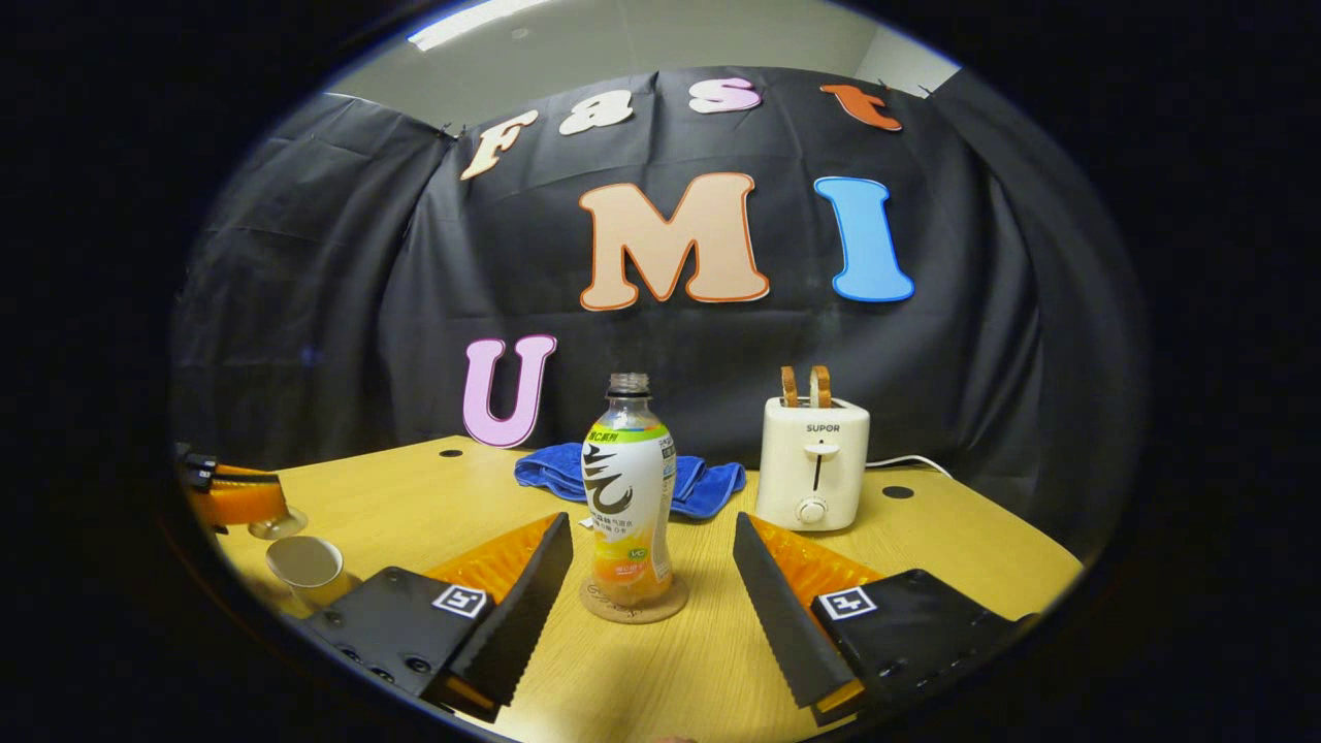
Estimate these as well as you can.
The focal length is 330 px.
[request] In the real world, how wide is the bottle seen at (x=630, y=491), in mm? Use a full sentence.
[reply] A gripper closing on the bottle seen at (x=630, y=491) needs an opening of about 57 mm.
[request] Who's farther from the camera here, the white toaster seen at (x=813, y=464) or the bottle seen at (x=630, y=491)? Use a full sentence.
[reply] Ranking the white toaster seen at (x=813, y=464) and the bottle seen at (x=630, y=491) by depth, the farther comes out as the white toaster.
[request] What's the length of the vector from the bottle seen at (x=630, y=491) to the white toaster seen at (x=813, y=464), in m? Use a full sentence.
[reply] distance from the bottle seen at (x=630, y=491) to the white toaster seen at (x=813, y=464) is roughly 0.233 m
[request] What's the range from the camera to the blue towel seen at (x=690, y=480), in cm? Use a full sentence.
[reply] The depth of the blue towel seen at (x=690, y=480) is 47.5 cm.
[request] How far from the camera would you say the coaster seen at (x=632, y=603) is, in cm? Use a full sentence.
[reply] The camera is separated from the coaster seen at (x=632, y=603) by 20.4 cm.
